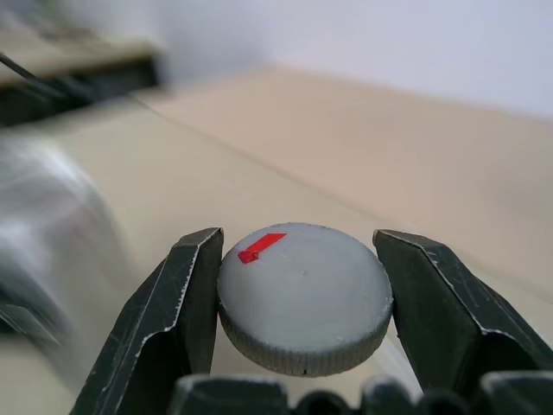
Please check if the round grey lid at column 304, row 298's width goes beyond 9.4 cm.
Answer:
No
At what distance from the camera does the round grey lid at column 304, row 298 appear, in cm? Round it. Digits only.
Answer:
8
